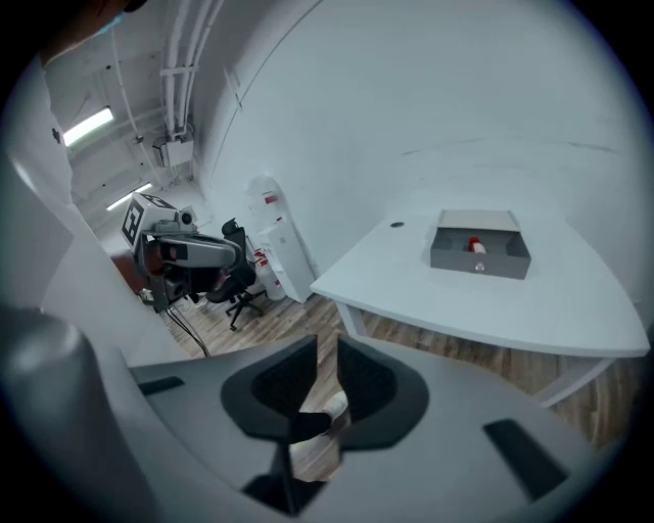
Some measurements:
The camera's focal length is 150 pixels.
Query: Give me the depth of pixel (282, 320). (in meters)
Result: That's 1.260 m.
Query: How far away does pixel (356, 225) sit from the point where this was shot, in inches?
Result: 34.4 in or so.
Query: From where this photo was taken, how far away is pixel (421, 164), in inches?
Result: 20.0 in.
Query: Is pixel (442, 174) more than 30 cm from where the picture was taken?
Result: yes
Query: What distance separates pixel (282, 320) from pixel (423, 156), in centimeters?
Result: Roughly 144.4 cm.
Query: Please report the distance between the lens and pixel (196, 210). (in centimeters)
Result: 295.6 cm, roughly.
